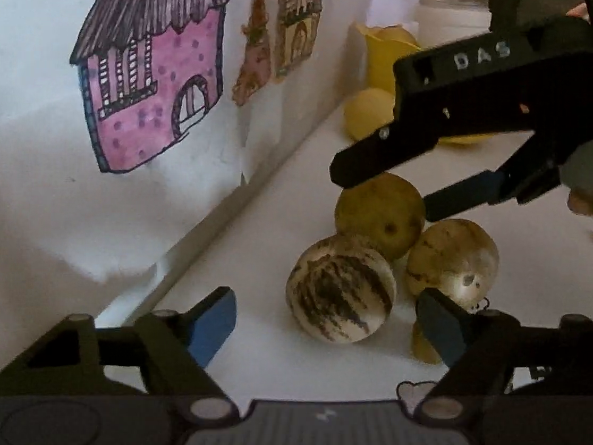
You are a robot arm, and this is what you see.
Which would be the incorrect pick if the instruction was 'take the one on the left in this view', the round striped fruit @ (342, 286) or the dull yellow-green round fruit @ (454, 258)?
the dull yellow-green round fruit
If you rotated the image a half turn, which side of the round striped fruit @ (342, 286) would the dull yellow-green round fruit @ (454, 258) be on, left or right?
left
